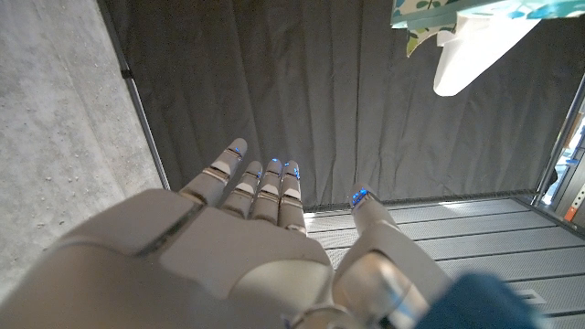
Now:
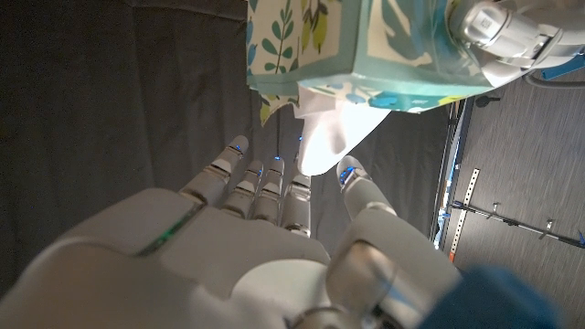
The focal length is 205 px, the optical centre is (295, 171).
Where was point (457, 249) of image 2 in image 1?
[582, 203]
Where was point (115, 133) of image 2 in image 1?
[227, 94]
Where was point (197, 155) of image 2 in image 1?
[287, 107]
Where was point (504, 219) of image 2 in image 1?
out of view
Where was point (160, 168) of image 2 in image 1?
[260, 121]
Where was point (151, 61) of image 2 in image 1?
[247, 25]
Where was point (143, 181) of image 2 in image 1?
[249, 132]
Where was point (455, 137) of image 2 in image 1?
out of view
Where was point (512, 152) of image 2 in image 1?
out of view
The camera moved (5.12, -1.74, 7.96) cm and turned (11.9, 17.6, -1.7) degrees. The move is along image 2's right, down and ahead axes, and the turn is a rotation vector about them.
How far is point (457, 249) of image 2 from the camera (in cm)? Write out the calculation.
Match in image 1: (582, 203)
Lens distortion: small, but non-square pixels can throw off triangulation
Depth ≈ 166.9 cm
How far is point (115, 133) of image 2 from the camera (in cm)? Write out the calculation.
Match in image 1: (227, 94)
Lens distortion: small, but non-square pixels can throw off triangulation
Depth ≈ 54.2 cm
